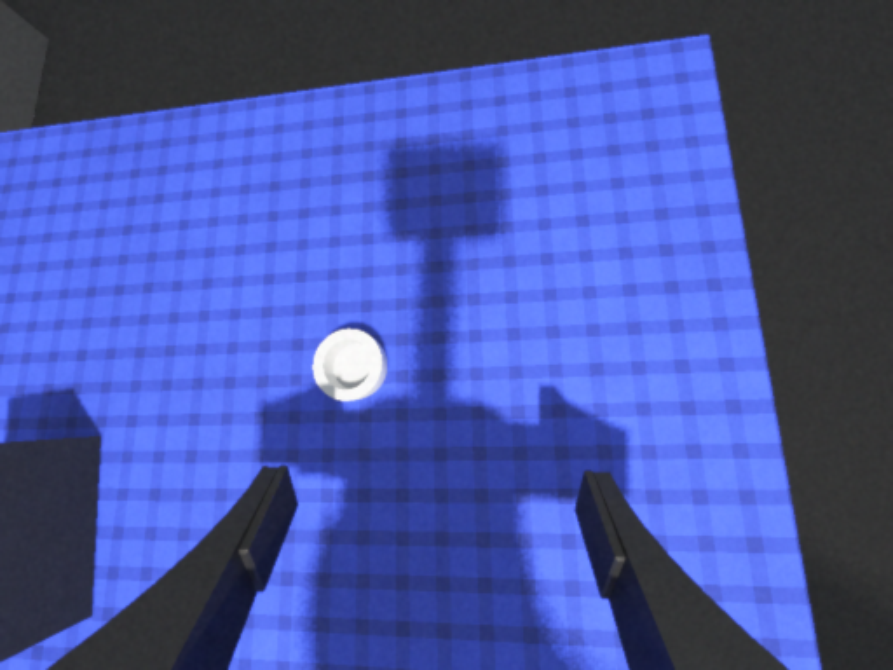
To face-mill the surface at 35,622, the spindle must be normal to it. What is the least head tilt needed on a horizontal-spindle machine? approx. 0 degrees
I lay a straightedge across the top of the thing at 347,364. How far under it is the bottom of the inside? approx. 10 mm
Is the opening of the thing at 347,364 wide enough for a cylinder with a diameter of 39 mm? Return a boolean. false
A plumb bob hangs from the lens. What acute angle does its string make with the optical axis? approx. 13 degrees
